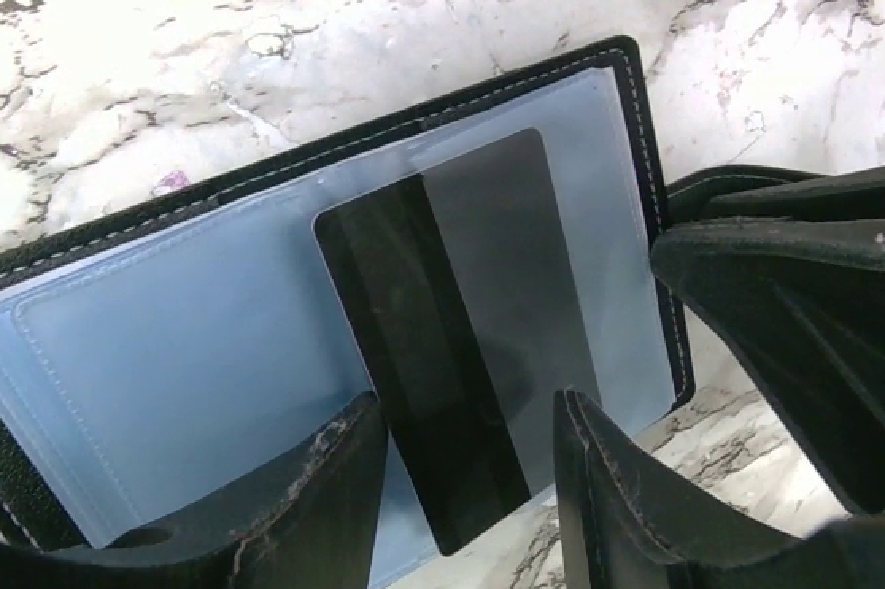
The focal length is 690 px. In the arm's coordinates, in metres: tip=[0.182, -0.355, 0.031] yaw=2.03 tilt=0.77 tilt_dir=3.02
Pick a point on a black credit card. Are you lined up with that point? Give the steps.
Black credit card: at (442, 246)
Where the gripper would land if it went straight down: (459, 395)
Offset right in the image ≈ -0.002 m
Offset up in the image ≈ 0.034 m
Image right, in the arm's axes = (cos(yaw), sin(yaw)) = (cos(2.03), sin(2.03)) = (-0.443, 0.896)
Image up, in the arm's axes = (-sin(yaw), cos(yaw)) = (-0.896, -0.443)
Move = offset right * image right + offset up * image up = -0.002 * (-0.443, 0.896) + 0.034 * (-0.896, -0.443) = (-0.030, -0.017) m
Target = tip + move = (0.182, -0.355) + (-0.030, -0.017) = (0.152, -0.372) m
Length of the move = sqrt((-0.030)^2 + (-0.017)^2) = 0.034 m
Lined up (within 0.02 m)? 0.034 >= 0.02, so no
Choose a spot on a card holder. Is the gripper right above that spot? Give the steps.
Card holder: at (110, 365)
Where the gripper would land if it went straight down: (459, 395)
Offset right in the image ≈ -0.067 m
Offset up in the image ≈ 0.015 m
Image right, in the arm's axes = (cos(yaw), sin(yaw)) = (cos(2.03), sin(2.03)) = (-0.443, 0.896)
Image up, in the arm's axes = (-sin(yaw), cos(yaw)) = (-0.896, -0.443)
Move = offset right * image right + offset up * image up = -0.067 * (-0.443, 0.896) + 0.015 * (-0.896, -0.443) = (0.016, -0.067) m
Target = tip + move = (0.182, -0.355) + (0.016, -0.067) = (0.198, -0.422) m
Length of the move = sqrt(0.016^2 + (-0.067)^2) = 0.069 m
Lined up (within 0.02 m)? 0.069 >= 0.02, so no
